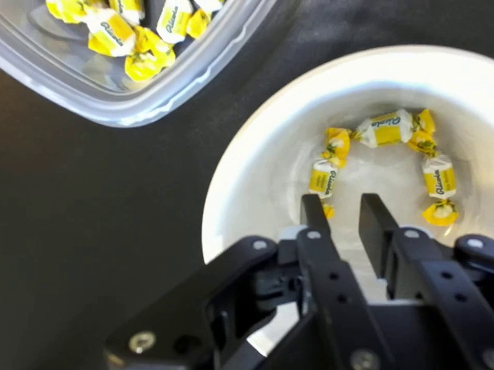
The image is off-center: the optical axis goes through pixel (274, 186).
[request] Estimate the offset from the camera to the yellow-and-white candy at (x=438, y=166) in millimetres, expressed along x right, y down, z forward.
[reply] (88, -11, 204)
